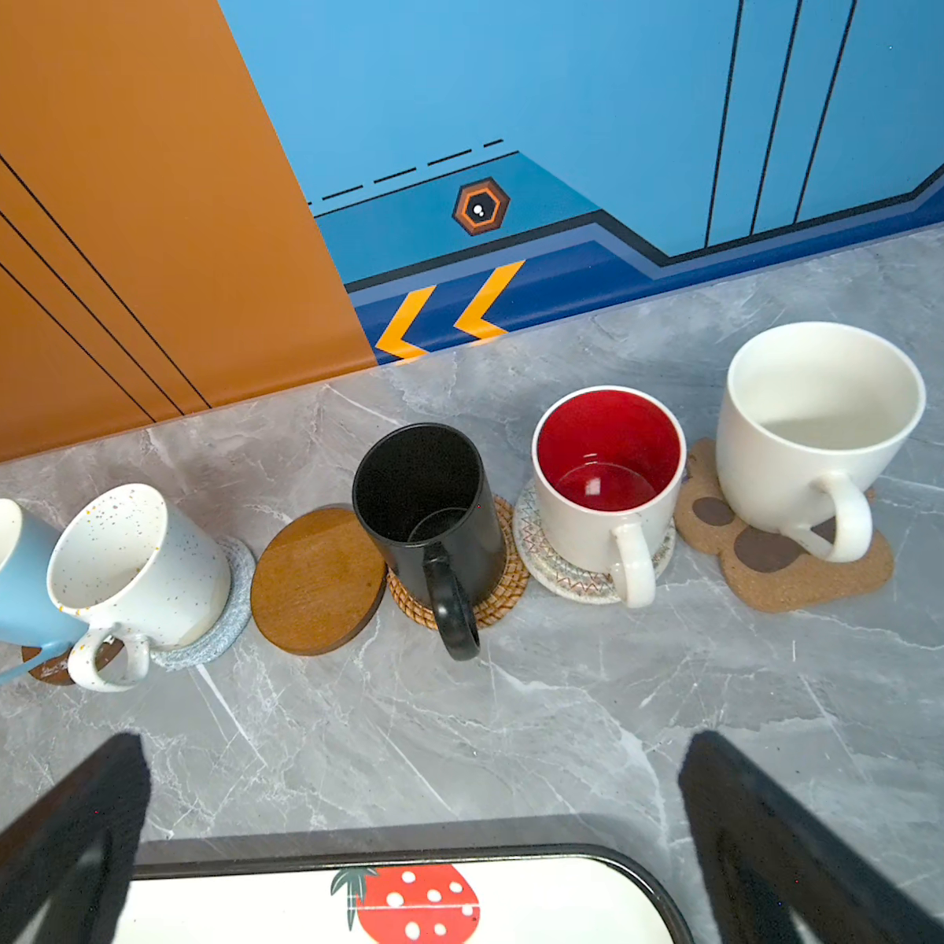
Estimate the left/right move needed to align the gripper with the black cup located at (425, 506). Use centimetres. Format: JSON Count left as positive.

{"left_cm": -0.7}

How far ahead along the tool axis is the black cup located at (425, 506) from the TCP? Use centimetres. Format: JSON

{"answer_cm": 26.8}

